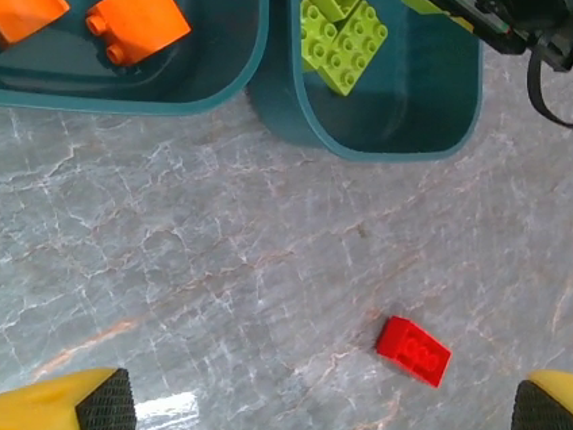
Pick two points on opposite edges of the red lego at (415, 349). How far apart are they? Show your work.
Real size: about 3.2 cm
Edges: (404, 368), (426, 332)
Size in pixels = sqrt((426 - 404)^2 + (368 - 332)^2) = 42 px
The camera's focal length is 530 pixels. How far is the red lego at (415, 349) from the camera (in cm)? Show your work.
Distance = focal length * real size / size in pixels = 530 * 3.2 / 42 = 40.4 cm
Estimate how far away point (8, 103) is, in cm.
18.7
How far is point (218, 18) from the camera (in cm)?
27.5
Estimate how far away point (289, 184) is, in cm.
34.9
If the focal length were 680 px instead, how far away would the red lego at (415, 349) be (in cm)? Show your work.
Distance = focal length * real size / size in pixels = 680 * 3.2 / 42 = 51.8 cm
